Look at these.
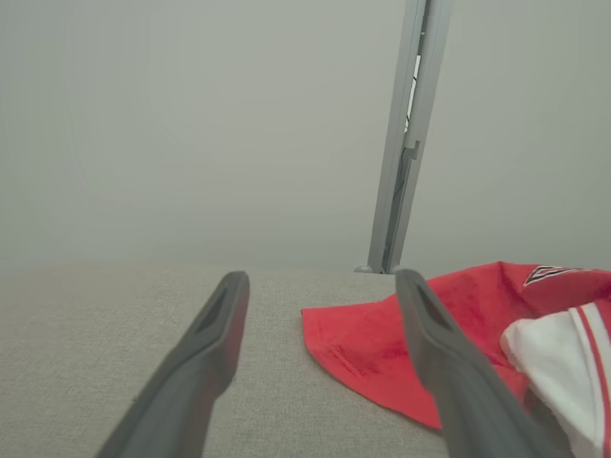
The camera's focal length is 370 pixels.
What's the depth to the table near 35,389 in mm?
262 mm
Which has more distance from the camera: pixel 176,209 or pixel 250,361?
Pixel 176,209
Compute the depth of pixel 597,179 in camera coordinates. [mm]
665 mm
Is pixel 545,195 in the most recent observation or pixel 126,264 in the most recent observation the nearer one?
Pixel 126,264 in the most recent observation
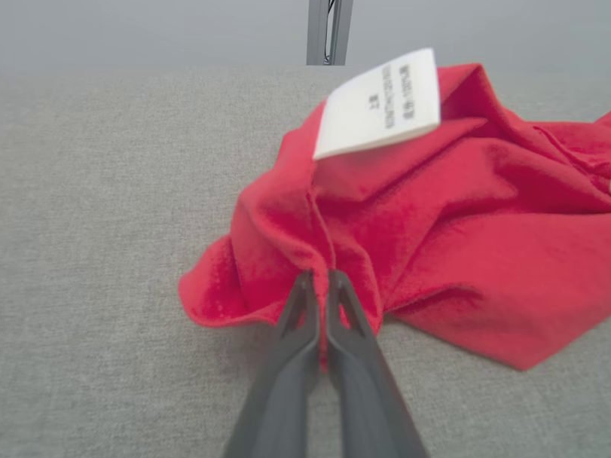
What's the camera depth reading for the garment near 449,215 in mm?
151 mm
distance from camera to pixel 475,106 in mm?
156 mm
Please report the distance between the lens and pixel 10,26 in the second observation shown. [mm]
546 mm
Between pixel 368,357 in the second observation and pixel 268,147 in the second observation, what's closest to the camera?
Pixel 368,357 in the second observation
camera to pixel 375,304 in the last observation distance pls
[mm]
119 mm
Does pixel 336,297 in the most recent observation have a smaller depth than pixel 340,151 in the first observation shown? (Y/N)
Y
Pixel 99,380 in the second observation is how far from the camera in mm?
129 mm
